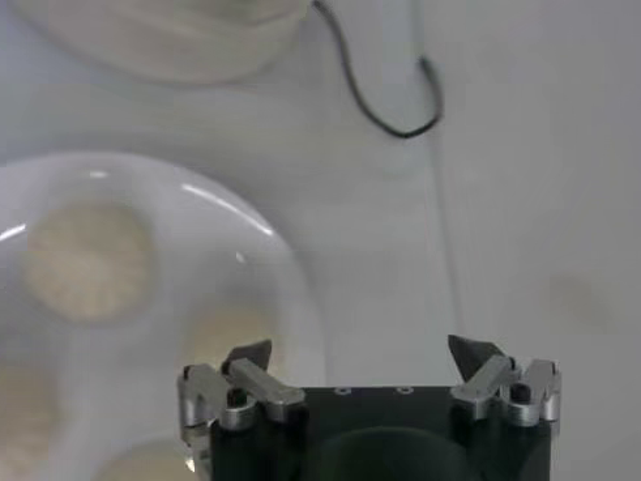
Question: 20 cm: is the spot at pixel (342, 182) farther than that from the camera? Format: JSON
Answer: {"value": true}

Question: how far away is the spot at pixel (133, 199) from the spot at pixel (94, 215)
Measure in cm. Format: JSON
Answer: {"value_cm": 2.9}

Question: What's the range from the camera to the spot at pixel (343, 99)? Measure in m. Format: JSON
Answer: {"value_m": 0.482}

